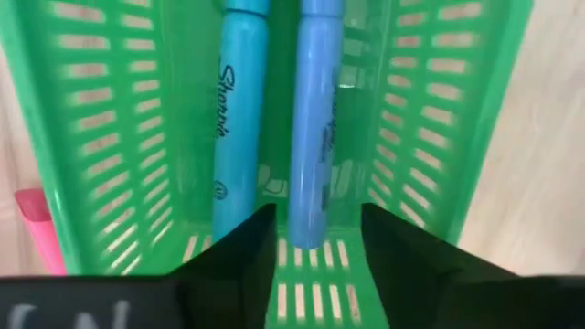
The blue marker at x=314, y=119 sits 0.036 m from the gripper's fingertips.
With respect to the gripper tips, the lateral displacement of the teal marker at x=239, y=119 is 0.029 m left.
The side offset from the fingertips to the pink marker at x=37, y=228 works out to 0.131 m left.
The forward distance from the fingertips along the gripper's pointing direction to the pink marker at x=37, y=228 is 0.023 m.
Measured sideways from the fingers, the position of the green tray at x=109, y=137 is 0.066 m left.
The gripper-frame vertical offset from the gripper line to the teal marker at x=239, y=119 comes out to 0.036 m up.
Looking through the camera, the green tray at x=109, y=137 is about 0.089 m away.
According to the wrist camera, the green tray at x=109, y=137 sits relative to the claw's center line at 0.033 m up.
